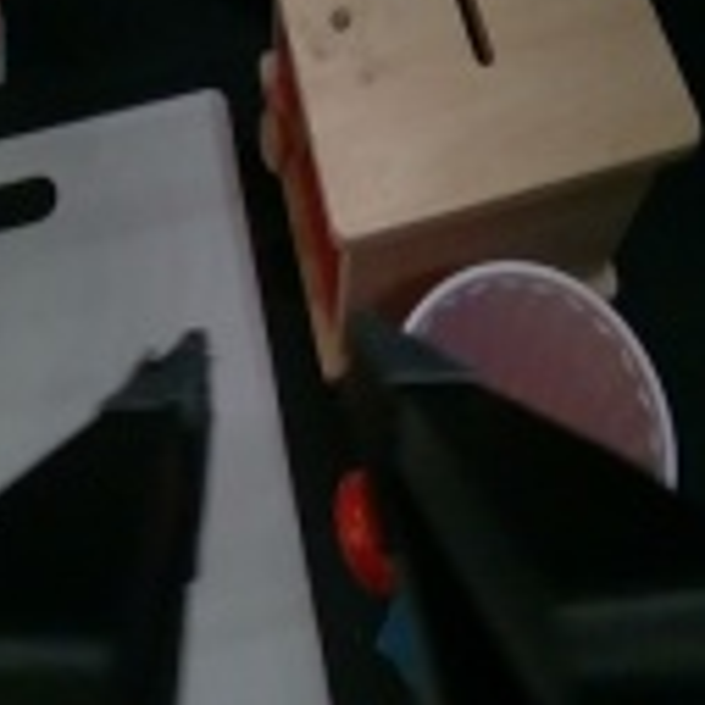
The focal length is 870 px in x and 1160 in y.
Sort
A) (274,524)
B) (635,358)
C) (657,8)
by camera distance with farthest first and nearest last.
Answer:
(657,8) > (274,524) > (635,358)

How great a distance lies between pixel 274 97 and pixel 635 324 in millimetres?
199

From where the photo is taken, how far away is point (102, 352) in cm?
42.4

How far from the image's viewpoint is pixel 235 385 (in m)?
0.426

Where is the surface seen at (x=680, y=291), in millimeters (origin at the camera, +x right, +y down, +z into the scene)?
(164, -24, 462)

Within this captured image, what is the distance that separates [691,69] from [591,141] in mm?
186

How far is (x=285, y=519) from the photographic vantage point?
1.340 feet

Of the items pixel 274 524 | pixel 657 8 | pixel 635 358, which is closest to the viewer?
pixel 635 358

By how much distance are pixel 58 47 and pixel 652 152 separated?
0.319 m

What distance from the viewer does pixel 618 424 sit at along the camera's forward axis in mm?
342

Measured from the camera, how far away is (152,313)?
0.433 metres

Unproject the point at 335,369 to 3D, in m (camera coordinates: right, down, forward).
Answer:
(-0.009, 0.006, 0.422)

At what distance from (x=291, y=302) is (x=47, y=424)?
12.9 centimetres

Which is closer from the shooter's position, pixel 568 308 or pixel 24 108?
pixel 568 308

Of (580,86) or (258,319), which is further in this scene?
(258,319)

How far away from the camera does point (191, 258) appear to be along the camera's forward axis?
0.443 metres

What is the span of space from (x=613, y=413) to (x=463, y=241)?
0.077 m

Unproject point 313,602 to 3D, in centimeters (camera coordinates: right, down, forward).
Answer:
(-1.9, 8.4, 39.9)

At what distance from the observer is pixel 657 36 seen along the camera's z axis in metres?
0.374

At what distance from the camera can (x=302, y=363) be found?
43.3 cm

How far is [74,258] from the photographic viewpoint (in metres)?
0.437

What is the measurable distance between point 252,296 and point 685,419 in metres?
0.213

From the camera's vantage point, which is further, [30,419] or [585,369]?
[30,419]
